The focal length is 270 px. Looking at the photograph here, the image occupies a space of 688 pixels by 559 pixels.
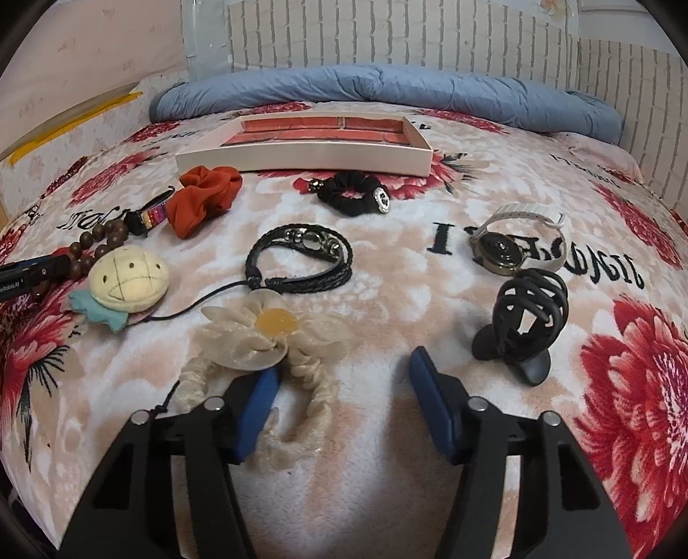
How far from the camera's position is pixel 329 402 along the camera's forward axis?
3.68 inches

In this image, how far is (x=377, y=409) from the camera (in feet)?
0.323

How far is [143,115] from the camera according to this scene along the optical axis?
78.6 cm

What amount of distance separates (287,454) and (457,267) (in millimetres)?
156

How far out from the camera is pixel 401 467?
0.080 m

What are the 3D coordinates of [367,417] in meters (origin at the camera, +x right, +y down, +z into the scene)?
(0.009, 0.054, 0.096)

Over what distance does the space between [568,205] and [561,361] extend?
28.1 centimetres

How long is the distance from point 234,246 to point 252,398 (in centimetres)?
14.3

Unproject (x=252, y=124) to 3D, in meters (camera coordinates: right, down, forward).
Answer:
(-0.185, -0.314, 0.459)

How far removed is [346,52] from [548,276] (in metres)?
1.368

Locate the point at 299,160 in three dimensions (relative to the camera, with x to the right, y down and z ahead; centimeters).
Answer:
(-5.2, -13.8, 28.8)

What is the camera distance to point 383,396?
0.103 metres

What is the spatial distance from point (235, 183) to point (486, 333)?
0.810 ft

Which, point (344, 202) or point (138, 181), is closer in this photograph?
point (344, 202)

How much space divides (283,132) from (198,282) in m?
0.387

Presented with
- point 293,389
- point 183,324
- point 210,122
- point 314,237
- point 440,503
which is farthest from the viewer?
point 210,122

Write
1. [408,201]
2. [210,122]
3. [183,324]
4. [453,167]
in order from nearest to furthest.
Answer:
[183,324] < [408,201] < [453,167] < [210,122]

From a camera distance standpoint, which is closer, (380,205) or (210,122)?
(380,205)

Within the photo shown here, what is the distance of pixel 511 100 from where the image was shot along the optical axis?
2.071 ft

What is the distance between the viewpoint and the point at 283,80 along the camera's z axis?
2.450 feet

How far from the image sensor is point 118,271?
0.385 ft

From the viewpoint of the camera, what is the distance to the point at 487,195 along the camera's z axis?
0.269m

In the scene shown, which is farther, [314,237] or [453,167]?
[453,167]
